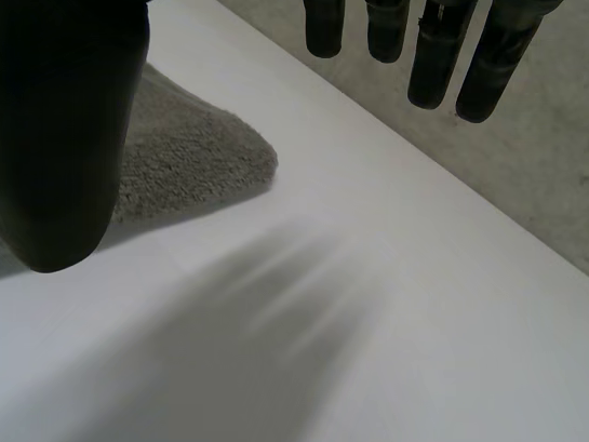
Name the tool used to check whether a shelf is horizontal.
A spirit level

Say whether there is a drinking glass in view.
No, there isn't

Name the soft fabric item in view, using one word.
Towel

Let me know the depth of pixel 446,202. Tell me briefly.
556 mm or so.

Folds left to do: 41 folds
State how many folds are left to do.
41 folds

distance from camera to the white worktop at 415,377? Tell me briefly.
The white worktop at 415,377 sits about 274 mm away.

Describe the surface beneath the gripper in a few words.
A smooth white surface

